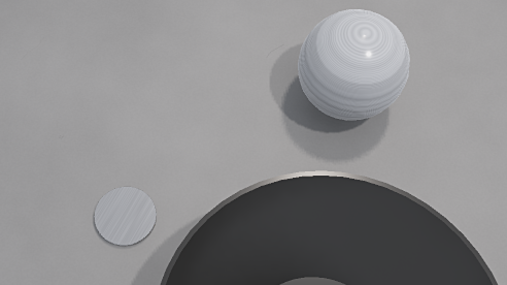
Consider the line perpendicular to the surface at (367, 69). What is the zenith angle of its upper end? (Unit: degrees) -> 36
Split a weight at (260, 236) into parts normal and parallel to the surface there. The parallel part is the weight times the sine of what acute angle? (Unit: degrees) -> 45
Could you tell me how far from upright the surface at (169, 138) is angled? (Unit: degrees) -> 90
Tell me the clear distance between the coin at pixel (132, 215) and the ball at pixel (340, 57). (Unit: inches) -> 2.9
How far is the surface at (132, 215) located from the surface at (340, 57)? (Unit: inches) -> 3.9
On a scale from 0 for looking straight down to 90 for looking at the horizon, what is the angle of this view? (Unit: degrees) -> 27
